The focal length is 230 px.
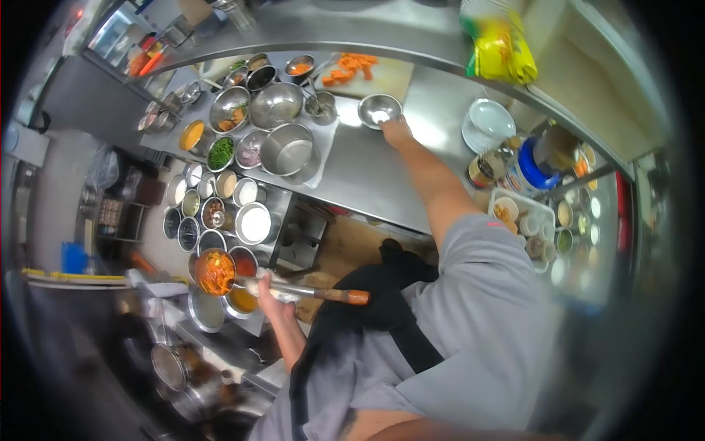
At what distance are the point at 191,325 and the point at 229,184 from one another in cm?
84.5

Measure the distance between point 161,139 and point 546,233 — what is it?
1.81 m

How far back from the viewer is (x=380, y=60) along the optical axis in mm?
833

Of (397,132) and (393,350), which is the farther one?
(397,132)

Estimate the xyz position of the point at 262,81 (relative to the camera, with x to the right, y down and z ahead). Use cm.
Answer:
(-40.1, -64.1, 93.6)

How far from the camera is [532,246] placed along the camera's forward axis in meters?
0.48

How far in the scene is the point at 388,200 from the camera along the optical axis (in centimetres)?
77.0

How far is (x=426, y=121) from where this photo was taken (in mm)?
770

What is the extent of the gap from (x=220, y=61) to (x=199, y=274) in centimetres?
120.1

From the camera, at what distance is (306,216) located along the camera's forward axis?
1.40m

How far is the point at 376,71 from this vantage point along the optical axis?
2.716 feet

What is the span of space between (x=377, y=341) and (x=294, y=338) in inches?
11.85

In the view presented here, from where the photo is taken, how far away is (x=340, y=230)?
1551 millimetres

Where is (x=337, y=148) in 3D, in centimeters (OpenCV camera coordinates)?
(-2.1, -24.0, 84.8)

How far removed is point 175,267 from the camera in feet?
5.58

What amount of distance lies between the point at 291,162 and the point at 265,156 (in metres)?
0.10

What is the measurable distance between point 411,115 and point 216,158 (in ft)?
2.70

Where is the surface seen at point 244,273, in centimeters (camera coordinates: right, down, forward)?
(-37.4, 23.6, 77.3)

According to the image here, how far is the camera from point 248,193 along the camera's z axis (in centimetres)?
82.4
